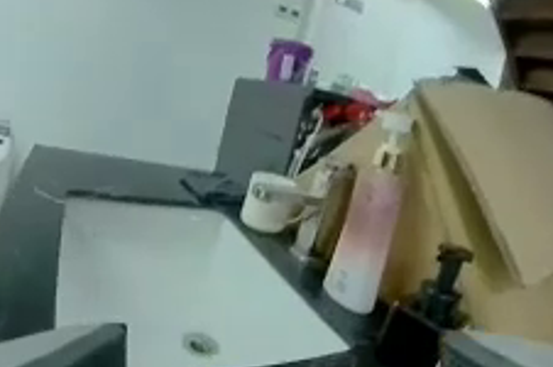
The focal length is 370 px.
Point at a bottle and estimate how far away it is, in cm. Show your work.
Position in the image: (356, 270)
Edge pixels: (345, 307), (401, 114)
Size in the image = sqrt((401 - 345)^2 + (307 - 114)^2) = 201 px
Physical size: about 25.2 cm
Distance = focal length * physical size / size in the image = 370 * 25.2 / 201 = 46.4 cm
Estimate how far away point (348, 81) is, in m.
1.155
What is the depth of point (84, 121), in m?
2.191
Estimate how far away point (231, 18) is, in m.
2.457
